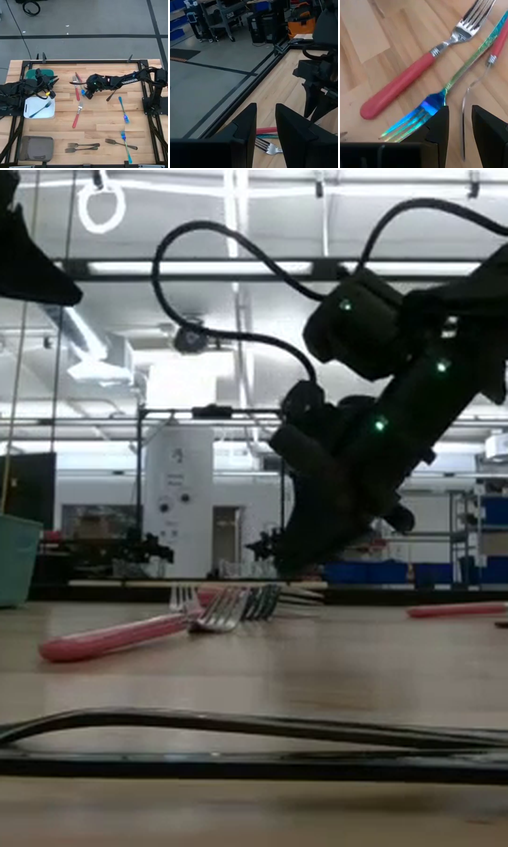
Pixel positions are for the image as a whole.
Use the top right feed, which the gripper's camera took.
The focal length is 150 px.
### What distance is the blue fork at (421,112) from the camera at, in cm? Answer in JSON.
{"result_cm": 15.1}

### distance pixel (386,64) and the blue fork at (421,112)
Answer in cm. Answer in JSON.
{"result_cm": 7.6}

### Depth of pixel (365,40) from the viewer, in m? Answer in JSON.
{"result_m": 0.213}

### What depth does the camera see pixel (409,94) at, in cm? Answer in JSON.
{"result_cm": 16.6}

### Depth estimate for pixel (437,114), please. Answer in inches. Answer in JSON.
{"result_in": 3.4}

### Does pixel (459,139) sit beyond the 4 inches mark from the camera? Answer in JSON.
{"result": true}

